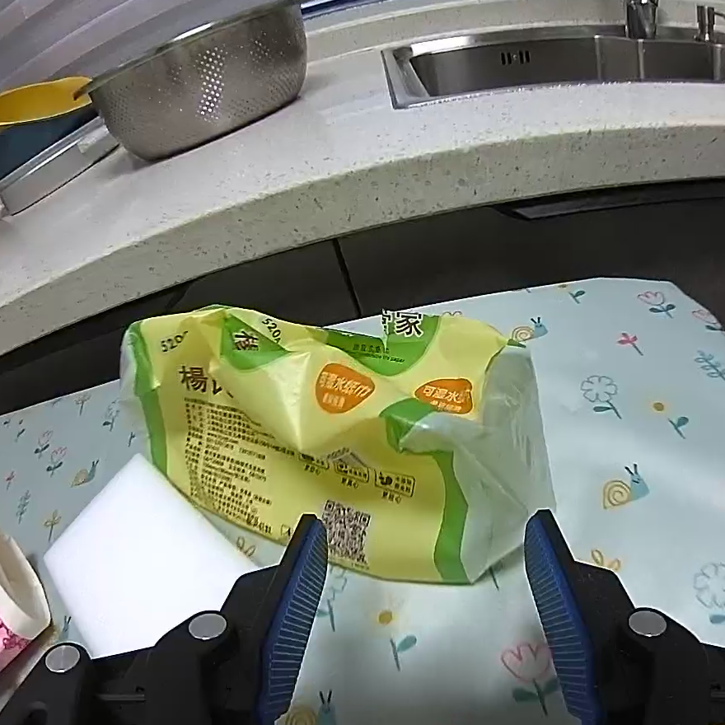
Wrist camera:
Input: After a pan to centre the steel colander that goes twice as far as needed, on which side of centre does the steel colander end up, right or left?
Output: right
Input: Suppose the steel colander gets bumped rightward in the photo. Does that move it toward the centre?
Output: yes
